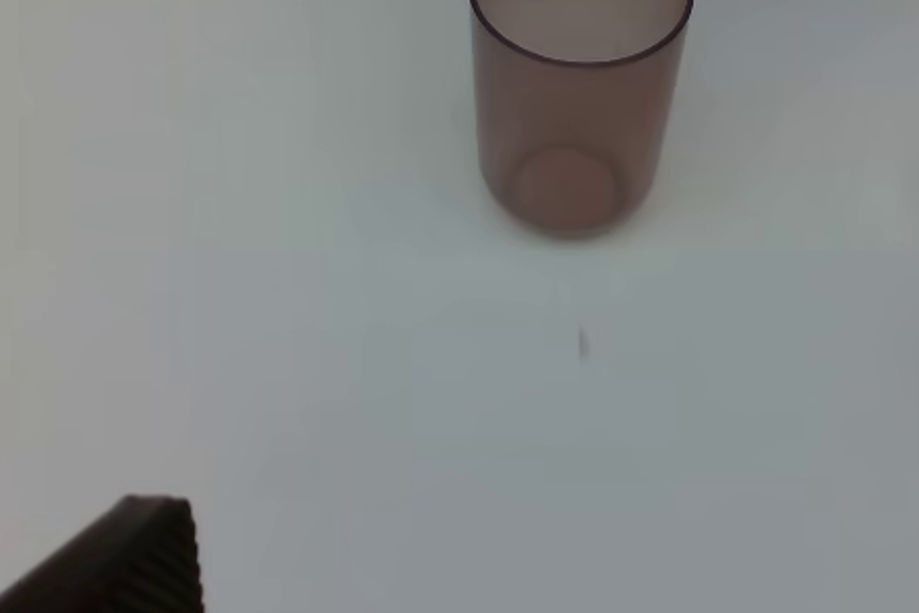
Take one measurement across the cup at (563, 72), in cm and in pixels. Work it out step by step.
Actual span ~ 6.4 cm
Edges: (472, 52), (672, 97)
Span in the image = sqrt((672 - 472)**2 + (97 - 52)**2) = 205 px
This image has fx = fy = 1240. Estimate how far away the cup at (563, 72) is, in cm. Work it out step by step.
Distance = focal length * actual span / span in the image = 1240 * 6.4 / 205 = 38.7 cm
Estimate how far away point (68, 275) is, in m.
0.417
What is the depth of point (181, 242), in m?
0.427
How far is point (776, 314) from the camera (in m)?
0.421
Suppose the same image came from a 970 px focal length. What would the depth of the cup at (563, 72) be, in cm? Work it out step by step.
Distance = focal length * actual span / span in the image = 970 * 6.4 / 205 = 30.3 cm
